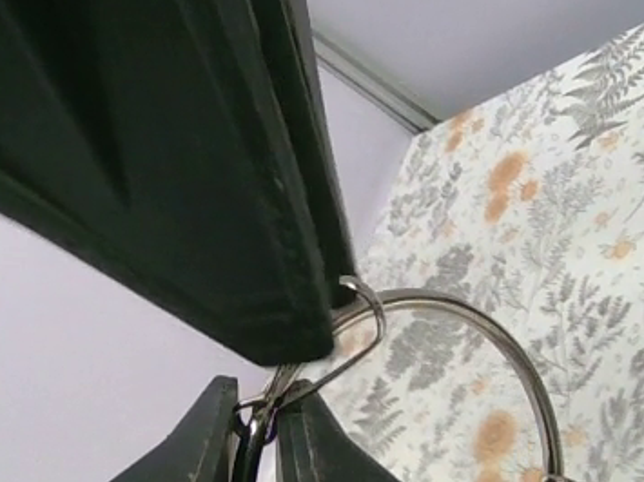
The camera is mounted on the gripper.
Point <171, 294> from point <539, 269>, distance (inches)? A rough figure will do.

20 in

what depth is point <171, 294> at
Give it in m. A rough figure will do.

0.10 m

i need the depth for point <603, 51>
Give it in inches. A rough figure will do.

26 in

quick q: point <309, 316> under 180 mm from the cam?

yes

